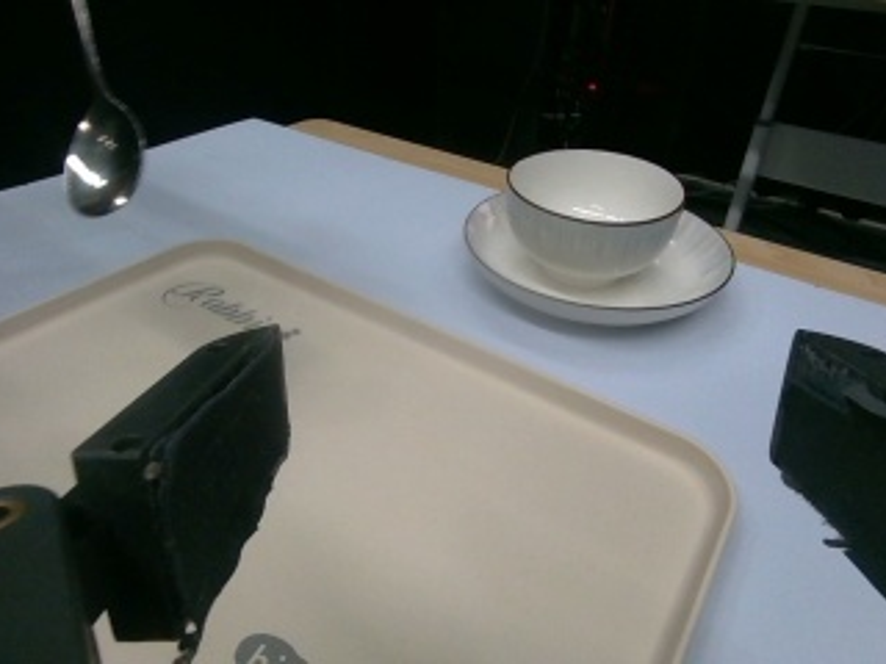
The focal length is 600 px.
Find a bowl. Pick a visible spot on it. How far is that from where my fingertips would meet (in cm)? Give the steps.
Where the fingertips would meet: at (517, 366), depth ≈ 11.2 cm
Bowl: at (593, 200), depth ≈ 42.7 cm
Ahead = object depth - fingertip depth = 42.7 - 11.2 = 31.5 cm
Right of the fingertips ≈ 7.9 cm
Down from the fingertips ≈ -9.9 cm
Total distance = √(ahead² + right² + down²) = √(31.5² + 7.9² + (-9.9)²) = 34.0 cm
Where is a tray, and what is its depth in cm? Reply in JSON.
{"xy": [496, 521], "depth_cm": 25.5}
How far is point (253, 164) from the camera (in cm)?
57.0
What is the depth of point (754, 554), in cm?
25.0
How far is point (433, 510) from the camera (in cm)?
25.8
